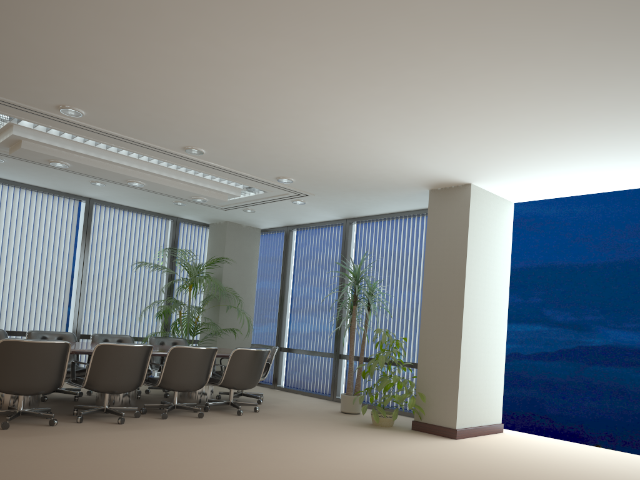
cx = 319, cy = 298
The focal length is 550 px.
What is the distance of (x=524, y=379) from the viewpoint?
30.5 metres

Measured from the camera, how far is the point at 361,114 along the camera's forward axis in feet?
15.7

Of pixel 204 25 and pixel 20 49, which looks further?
pixel 20 49

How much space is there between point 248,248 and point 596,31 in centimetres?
796

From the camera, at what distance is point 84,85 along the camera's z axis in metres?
4.63

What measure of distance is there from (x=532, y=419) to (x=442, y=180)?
27.0 metres

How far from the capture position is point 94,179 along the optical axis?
7764 millimetres

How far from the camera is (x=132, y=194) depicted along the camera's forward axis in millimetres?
8599

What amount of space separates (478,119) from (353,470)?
10.3ft

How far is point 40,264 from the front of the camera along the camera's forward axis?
8776 mm

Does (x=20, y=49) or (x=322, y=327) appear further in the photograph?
(x=322, y=327)

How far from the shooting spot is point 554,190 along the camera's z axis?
666 centimetres

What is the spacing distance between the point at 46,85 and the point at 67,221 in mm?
4700

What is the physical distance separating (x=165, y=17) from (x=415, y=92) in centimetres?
190

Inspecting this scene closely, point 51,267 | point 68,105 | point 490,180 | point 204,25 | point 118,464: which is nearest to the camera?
point 204,25

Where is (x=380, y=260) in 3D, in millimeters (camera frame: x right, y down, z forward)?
(975, -603, 8817)

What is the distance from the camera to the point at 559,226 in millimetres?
30616

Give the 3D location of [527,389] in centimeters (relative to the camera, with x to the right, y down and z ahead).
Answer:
(1144, 500, 3044)

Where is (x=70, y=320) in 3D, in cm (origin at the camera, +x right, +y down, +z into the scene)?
(-411, 37, 908)

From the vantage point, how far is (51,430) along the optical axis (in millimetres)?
5274

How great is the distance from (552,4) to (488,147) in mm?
2327

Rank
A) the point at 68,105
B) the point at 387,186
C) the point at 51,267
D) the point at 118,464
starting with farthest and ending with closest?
the point at 51,267
the point at 387,186
the point at 68,105
the point at 118,464

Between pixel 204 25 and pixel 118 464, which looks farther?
pixel 118 464
